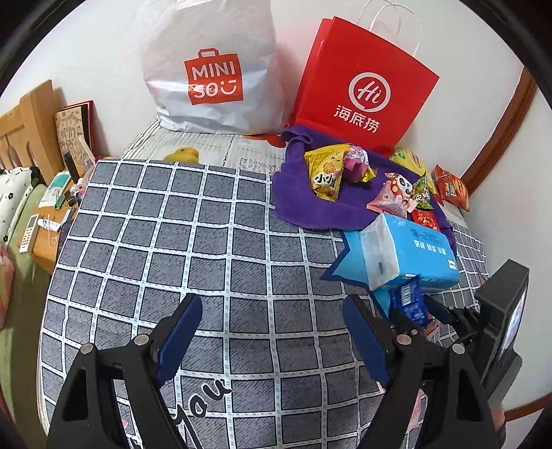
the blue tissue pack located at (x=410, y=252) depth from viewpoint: 21 centimeters
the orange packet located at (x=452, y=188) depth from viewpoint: 47 centimeters
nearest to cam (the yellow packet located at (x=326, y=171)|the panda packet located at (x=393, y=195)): the yellow packet
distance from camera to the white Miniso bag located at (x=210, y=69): 24 centimeters
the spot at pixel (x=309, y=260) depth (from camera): 24 centimeters
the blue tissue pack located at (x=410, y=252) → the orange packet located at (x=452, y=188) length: 50 centimeters
